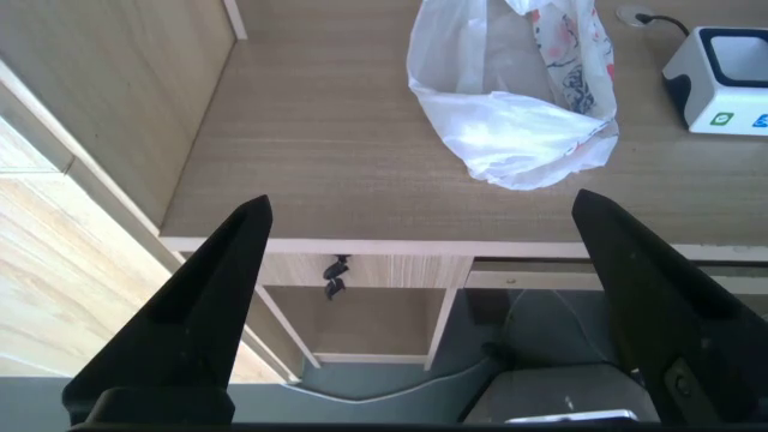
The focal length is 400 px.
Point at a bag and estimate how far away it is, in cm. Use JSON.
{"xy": [516, 83], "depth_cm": 51.3}
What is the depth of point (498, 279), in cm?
49.9
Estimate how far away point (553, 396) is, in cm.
98.4
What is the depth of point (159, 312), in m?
0.083
